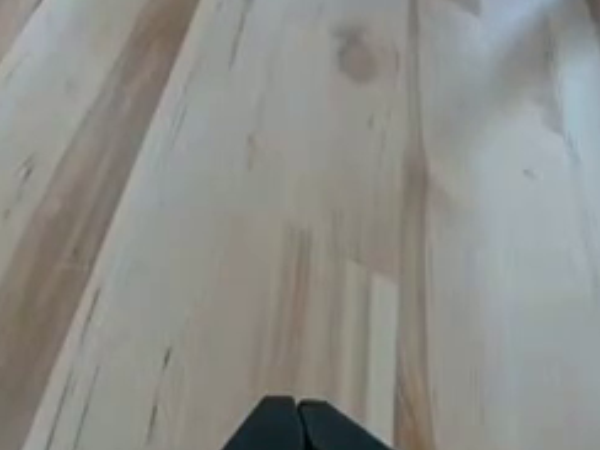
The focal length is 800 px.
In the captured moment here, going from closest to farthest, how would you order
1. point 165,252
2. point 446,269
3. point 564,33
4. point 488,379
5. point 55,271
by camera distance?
point 55,271 < point 165,252 < point 488,379 < point 446,269 < point 564,33

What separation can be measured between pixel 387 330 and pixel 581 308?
9.8 cm

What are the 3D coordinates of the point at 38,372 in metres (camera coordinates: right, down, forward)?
(-0.058, 0.032, 0.169)

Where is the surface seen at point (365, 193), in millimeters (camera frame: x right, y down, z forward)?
(21, -10, 272)

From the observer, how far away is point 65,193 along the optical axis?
204 mm

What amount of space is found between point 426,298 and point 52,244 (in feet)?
0.40

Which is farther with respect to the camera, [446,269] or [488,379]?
[446,269]

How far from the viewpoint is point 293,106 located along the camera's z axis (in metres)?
0.28

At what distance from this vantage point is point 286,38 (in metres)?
0.30

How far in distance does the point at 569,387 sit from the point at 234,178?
0.13 metres

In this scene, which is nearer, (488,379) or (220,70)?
(488,379)

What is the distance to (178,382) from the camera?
0.19 m

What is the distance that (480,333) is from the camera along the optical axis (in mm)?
260

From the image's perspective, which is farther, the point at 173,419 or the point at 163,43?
the point at 163,43

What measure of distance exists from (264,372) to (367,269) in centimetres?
6.0

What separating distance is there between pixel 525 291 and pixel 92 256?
0.520ft

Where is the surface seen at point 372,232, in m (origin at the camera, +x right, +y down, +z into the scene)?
(0.023, 0.003, 0.261)

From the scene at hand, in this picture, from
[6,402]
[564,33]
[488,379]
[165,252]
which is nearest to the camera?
[6,402]

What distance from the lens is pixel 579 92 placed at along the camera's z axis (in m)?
0.41

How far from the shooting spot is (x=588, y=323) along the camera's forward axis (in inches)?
11.63

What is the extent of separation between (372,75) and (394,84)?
0.034 ft

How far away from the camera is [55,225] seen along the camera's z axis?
0.20 metres

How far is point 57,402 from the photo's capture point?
0.17m
